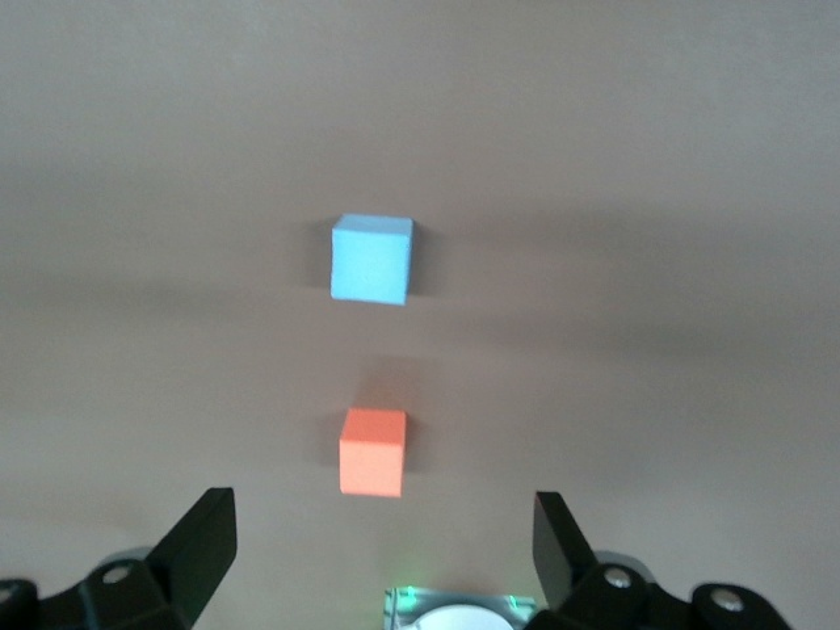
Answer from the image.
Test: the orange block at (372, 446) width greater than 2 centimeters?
Yep
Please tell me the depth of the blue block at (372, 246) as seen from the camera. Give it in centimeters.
Looks like 41.1 centimeters.
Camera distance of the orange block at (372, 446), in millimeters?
The camera is 492 millimeters from the orange block at (372, 446).
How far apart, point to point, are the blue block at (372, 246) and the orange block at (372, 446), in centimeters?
Around 20.0 centimeters.
